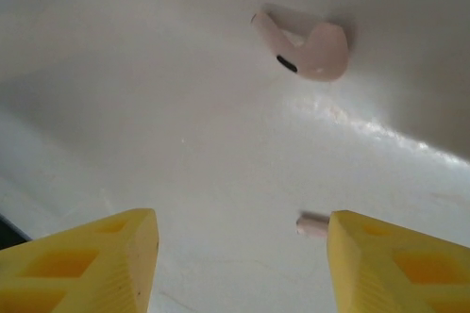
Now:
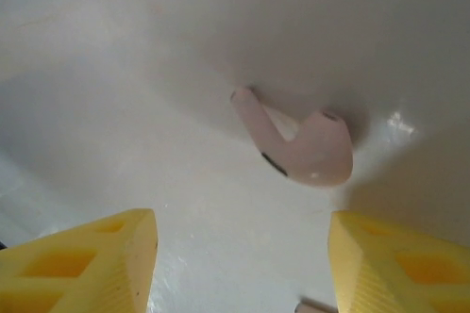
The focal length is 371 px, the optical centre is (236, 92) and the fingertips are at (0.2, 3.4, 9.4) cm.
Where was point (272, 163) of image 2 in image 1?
[284, 63]
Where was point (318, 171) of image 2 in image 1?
[322, 67]
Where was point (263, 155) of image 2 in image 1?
[278, 57]
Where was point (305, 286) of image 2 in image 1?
[306, 202]
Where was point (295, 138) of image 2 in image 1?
[304, 44]
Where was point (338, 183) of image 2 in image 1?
[336, 77]
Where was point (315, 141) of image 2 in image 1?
[320, 44]
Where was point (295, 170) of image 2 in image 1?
[304, 67]
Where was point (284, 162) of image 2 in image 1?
[294, 61]
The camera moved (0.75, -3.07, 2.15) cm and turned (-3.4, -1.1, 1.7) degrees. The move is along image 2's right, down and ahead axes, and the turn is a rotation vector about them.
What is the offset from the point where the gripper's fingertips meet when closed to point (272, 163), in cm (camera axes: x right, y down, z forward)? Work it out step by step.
Same point in image 1: (284, 63)
Lens distortion: small
With the camera's turn undone = (284, 63) rotated by (3.4, 1.1, -1.7) degrees = (290, 39)
Shift in y = 39 - 163 = -124 px
Pixels from centre = 39 - 92 = -53 px
Depth = (focal length * move down - pixels from centre * move ahead) / shift = (371 * (-3.07) - (-53) * 2.15) / (-124) = (-1138.97 - (-113.95)) / (-124) = -1025.02 / (-124) = 8.3 cm
Right of the camera = (x - centre x) * depth / focal length = (272 - 236) * 8.3 / 371 = 0.8 cm
Down from the camera = (y - centre y) * depth / focal length = (163 - 92) * 8.3 / 371 = 1.6 cm
Offset = (right, down, depth) - fingertips = (0.8, 1.6, 8.3) - (0.2, 3.4, 9.4) = (0.6, -1.8, -1.1) cm
Between the fingers? no
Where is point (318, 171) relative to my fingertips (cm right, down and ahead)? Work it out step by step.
Same point in image 1: (322, 67)
Lens distortion: small
With the camera's turn undone = (322, 67) rotated by (3.4, 1.1, -1.7) degrees = (329, 42)
Shift in y = 42 - 171 = -129 px
Pixels from centre = 42 - 92 = -50 px
Depth = (focal length * move down - pixels from centre * move ahead) / shift = (371 * (-3.07) - (-50) * 2.15) / (-129) = (-1138.97 - (-107.5)) / (-129) = -1031.47 / (-129) = 8.0 cm
Right of the camera = (x - centre x) * depth / focal length = (318 - 236) * 8.0 / 371 = 1.8 cm
Down from the camera = (y - centre y) * depth / focal length = (171 - 92) * 8.0 / 371 = 1.7 cm
Offset = (right, down, depth) - fingertips = (1.8, 1.7, 8.0) - (0.2, 3.4, 9.4) = (1.6, -1.7, -1.4) cm
Between the fingers? no
